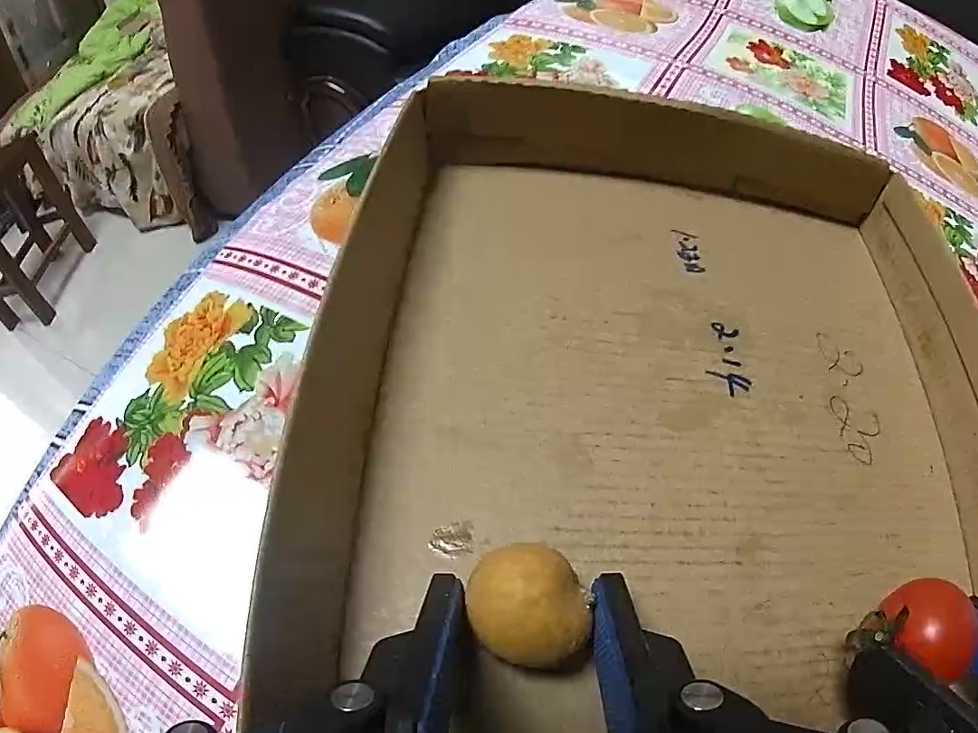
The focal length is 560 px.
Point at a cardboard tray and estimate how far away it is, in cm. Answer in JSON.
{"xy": [561, 268], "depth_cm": 17.9}
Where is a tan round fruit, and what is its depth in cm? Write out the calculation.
Position in the image: (526, 598)
Endpoints: (498, 548), (554, 665)
Apparent size = sqrt((554 - 498)^2 + (665 - 548)^2) = 130 px
Actual size: about 2.7 cm
Distance = focal length * actual size / apparent size = 560 * 2.7 / 130 = 11.6 cm
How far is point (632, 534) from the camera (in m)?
0.14
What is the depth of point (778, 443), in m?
0.15
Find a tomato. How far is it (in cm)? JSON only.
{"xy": [938, 631], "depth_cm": 10.0}
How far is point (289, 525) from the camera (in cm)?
10.6
